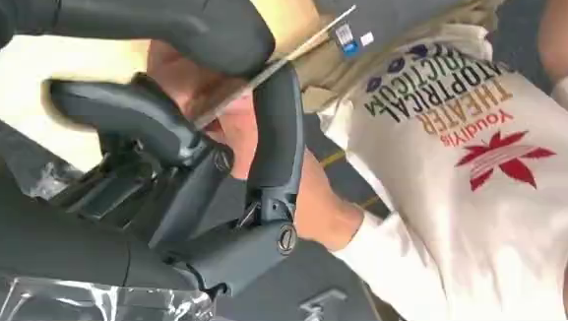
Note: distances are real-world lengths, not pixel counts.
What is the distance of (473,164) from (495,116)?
9.6 cm

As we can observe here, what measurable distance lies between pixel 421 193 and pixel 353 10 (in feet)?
1.047

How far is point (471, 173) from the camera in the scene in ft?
2.103

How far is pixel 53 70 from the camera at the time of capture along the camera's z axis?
39.9cm

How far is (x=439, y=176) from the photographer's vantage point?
659 mm

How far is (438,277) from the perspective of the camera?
59.0cm

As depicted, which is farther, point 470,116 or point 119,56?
point 470,116

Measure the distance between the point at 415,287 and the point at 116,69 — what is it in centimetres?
46.1

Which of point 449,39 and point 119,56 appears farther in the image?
point 449,39

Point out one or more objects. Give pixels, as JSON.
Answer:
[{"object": "card", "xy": [314, 39]}]

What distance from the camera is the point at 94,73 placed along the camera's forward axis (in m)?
0.415

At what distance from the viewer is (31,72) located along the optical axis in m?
0.394

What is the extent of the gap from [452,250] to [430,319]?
0.098 m

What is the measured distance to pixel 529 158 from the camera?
62.2 centimetres

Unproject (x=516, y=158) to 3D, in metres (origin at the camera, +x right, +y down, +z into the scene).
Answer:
(0.335, -0.004, 0.628)

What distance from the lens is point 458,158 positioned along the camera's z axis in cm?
66.3

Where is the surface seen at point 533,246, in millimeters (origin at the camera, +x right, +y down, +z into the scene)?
(318, 110, 558)
